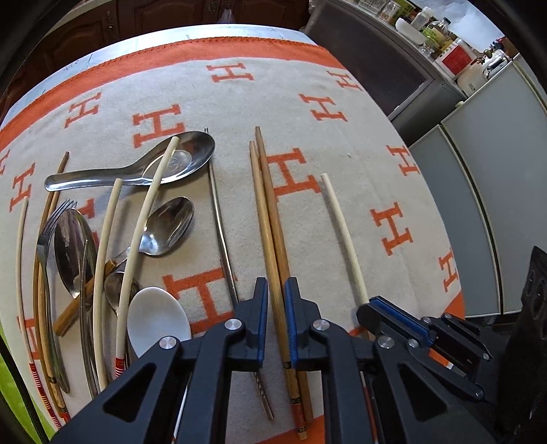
Q1. Of the beige cloth at (342, 136) and the thin metal chopstick at (217, 212), which one is farther from the camera?
A1. The beige cloth is further away.

Q2. Between the white ceramic spoon at (157, 317) and the spot at pixel (203, 221), which is nearer the lens?
A2. The white ceramic spoon at (157, 317), I think.

Q3. Could you estimate how far the steel soup spoon at (178, 160) is from the camera?
A3. 5.2 in or so.

Q4. What is the depth value of the smaller spoon at (170, 225)?
A4. That's 4.6 in.

Q5. quick q: the spot at pixel (168, 174) under 10 in from the cam?
A5. yes

Q6. How far is the spot at pixel (156, 162) from where the picture was taken?
A6. Maybe 5.1 in.

Q7. Which is nearest the camera out of the spot at pixel (172, 228) and the spot at pixel (172, 110)?
A7. It looks like the spot at pixel (172, 228) is nearer.

